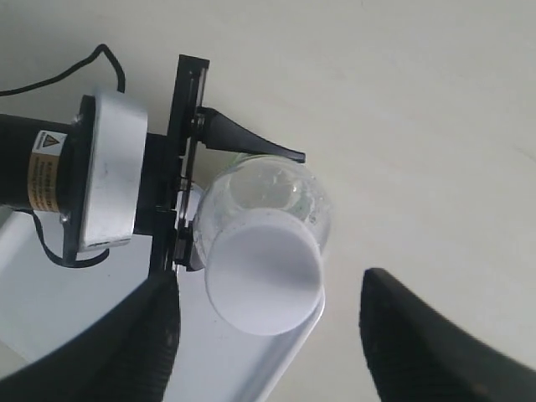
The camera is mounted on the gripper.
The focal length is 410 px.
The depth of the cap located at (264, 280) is 13 centimeters.
